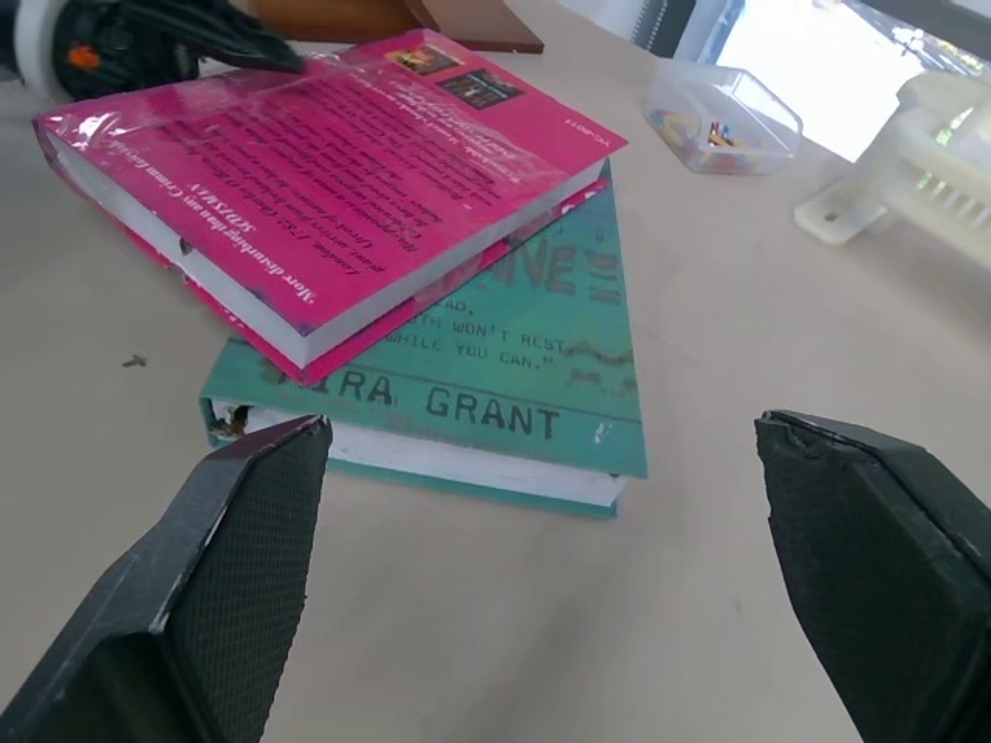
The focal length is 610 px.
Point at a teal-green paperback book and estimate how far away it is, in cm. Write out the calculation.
Pixel: (511, 372)
Edges: (207, 384), (629, 330)
Size in the image = √((629 - 207)² + (384 - 330)²) = 425 px
Real size ≈ 17.0 cm
Depth = focal length × real size / size in the image = 610 × 17.0 / 425 = 24.4 cm
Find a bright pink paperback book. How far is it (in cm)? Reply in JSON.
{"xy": [333, 184], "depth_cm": 24.5}
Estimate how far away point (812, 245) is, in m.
0.407
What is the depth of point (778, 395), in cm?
30.2
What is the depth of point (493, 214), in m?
0.257
